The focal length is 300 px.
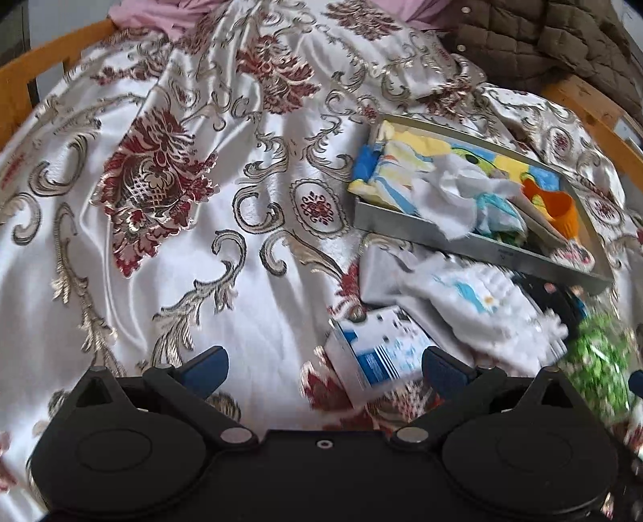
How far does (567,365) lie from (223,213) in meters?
0.362

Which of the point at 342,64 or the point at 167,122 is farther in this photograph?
the point at 342,64

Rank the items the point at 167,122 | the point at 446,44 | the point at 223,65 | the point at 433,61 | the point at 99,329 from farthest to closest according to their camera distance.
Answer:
1. the point at 446,44
2. the point at 433,61
3. the point at 223,65
4. the point at 167,122
5. the point at 99,329

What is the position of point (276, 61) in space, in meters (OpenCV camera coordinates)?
(-0.086, -0.366, 0.409)

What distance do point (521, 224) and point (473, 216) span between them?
90 mm

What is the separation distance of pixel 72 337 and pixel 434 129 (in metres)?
0.534

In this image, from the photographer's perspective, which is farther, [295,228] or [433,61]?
[433,61]

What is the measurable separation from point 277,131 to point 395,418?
0.356m

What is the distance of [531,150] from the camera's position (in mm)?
498

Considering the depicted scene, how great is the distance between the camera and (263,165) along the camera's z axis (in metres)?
0.310

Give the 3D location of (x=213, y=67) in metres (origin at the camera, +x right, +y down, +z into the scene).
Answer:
(-0.173, -0.323, 0.355)

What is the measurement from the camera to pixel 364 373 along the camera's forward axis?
0.592 feet

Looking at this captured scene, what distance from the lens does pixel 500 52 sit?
0.521 meters

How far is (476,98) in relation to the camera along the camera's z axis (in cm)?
57.3

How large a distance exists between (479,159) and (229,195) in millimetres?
393

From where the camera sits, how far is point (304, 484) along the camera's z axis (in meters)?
0.046

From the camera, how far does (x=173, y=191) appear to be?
0.245m

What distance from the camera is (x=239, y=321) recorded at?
204mm

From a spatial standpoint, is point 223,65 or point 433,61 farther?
point 433,61

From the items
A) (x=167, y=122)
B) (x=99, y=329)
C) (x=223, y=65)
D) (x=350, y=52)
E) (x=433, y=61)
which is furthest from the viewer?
(x=433, y=61)

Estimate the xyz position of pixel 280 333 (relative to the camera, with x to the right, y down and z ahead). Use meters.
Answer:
(-0.033, 0.040, 0.211)

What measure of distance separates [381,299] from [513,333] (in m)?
0.109

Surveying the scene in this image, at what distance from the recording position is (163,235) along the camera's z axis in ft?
0.744
